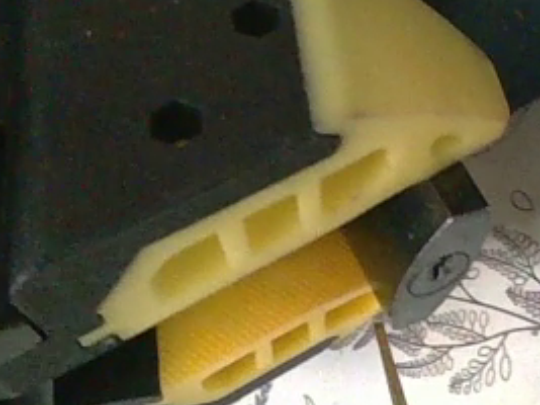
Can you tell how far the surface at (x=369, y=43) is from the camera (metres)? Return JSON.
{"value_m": 0.100}
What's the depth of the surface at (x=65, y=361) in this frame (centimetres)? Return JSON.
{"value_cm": 10.1}
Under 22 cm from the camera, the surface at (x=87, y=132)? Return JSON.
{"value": true}
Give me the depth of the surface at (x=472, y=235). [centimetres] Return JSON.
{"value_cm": 11.7}
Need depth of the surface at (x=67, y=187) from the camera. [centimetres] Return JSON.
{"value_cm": 9.0}
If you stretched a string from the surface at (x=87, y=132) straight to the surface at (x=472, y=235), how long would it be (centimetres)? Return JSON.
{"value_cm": 5.7}
